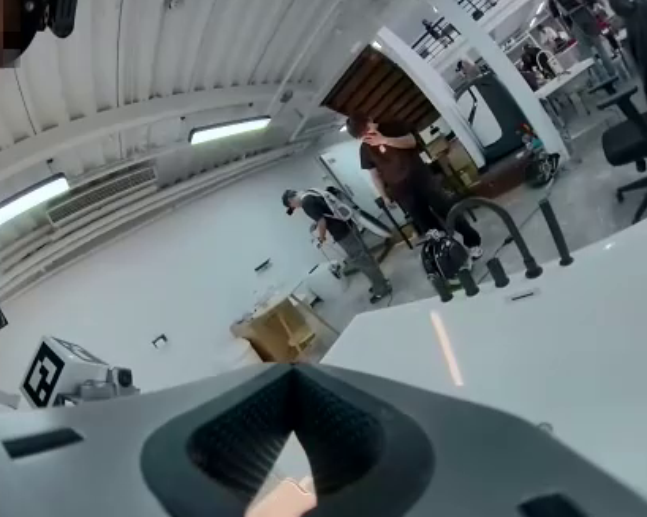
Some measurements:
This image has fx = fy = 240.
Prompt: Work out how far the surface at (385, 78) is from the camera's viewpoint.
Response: 308.1 centimetres

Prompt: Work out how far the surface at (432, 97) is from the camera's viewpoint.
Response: 247.6 centimetres

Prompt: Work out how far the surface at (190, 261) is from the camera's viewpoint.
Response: 279.5 centimetres

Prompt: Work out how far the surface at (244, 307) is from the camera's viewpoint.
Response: 307.3 centimetres

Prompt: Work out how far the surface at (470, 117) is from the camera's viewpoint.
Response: 250.0 centimetres

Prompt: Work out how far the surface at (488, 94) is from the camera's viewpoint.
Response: 217.6 centimetres

